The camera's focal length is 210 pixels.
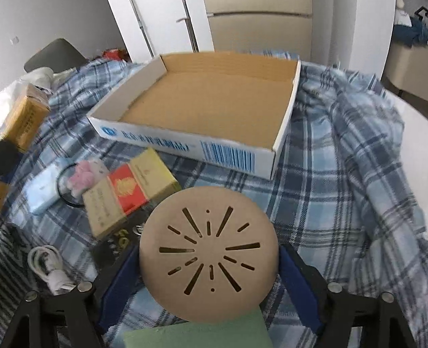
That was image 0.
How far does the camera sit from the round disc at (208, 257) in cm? Roughly 9.9 cm from the viewpoint.
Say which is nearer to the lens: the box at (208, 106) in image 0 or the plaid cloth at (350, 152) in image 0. The plaid cloth is closest.
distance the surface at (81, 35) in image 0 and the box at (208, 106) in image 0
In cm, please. My estimate is 324.5 cm.
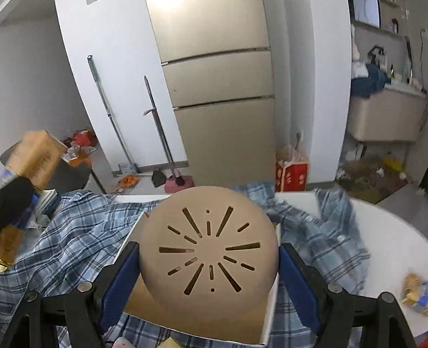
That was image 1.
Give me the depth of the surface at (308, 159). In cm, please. It's 129.6 cm away.
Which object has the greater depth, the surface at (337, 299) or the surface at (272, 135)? It's the surface at (272, 135).
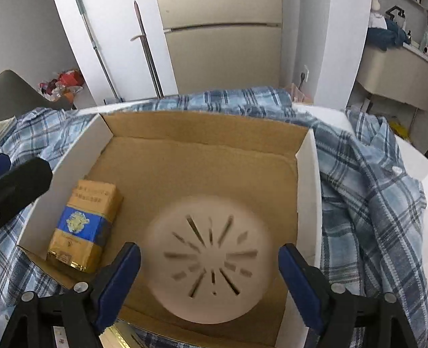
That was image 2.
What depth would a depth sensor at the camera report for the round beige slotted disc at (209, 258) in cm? About 10.5 cm.
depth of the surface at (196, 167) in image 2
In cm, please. 20.7 cm from the camera.
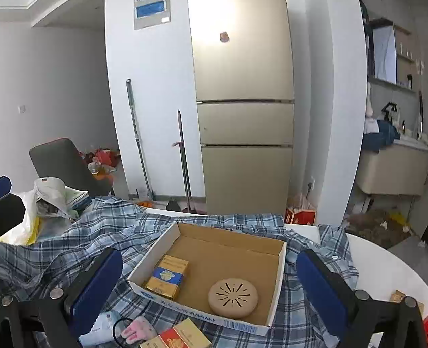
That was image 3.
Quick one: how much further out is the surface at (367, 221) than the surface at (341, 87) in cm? Around 51.3 cm deeper.
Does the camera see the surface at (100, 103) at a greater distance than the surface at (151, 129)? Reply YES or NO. YES
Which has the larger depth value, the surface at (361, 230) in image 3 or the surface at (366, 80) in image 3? The surface at (361, 230) in image 3.
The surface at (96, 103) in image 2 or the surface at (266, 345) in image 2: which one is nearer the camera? The surface at (266, 345) in image 2 is closer to the camera.
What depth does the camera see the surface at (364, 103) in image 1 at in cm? Its depth is about 96.3 cm.
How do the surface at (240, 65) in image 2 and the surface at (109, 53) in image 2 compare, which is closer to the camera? I'd say the surface at (240, 65) in image 2.
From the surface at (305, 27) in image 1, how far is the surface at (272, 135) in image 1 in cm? Approximately 68.9 cm.
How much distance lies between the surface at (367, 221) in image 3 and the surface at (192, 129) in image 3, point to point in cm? Estimated: 178.3 cm.
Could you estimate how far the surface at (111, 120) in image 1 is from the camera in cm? The depth is 158.3 cm.
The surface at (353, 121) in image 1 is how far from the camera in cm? The depth is 112.6 cm.
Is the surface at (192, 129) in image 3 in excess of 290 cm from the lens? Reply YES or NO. NO
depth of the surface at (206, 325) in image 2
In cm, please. That's 11.9 cm.
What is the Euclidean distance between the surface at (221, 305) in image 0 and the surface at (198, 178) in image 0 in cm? Approximately 12.9 cm.
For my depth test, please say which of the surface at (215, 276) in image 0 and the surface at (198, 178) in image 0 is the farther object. the surface at (198, 178) in image 0
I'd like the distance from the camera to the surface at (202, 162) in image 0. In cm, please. The camera is 20.9 cm from the surface at (202, 162) in image 0.
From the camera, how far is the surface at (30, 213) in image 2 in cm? Roughly 13.8 cm from the viewpoint.
